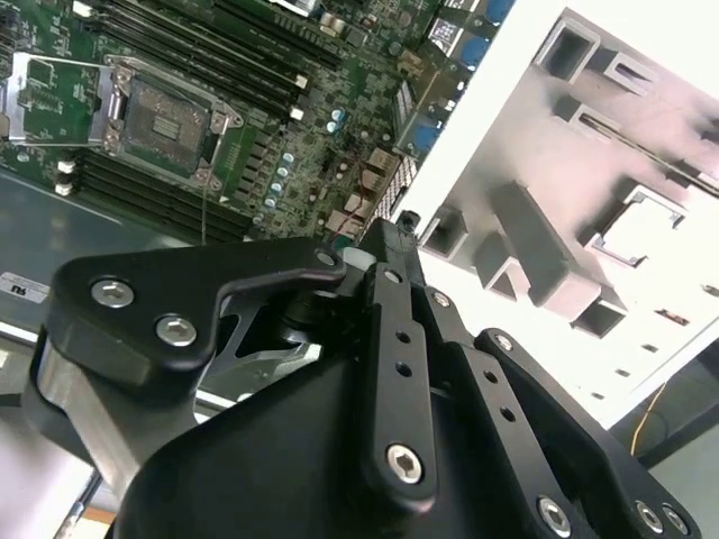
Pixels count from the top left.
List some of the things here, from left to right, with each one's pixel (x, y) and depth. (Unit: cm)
1. black memory slot: [134, 38], 30.0 cm
2. black memory slot: [152, 199], 36.2 cm
3. metal CPU socket: [167, 130], 33.3 cm
4. black memory slot: [237, 43], 30.0 cm
5. black memory slot: [262, 79], 31.1 cm
6. green circuit board: [314, 103], 31.9 cm
7. black memory slot: [315, 52], 30.1 cm
8. metal server chassis: [408, 423], 7.0 cm

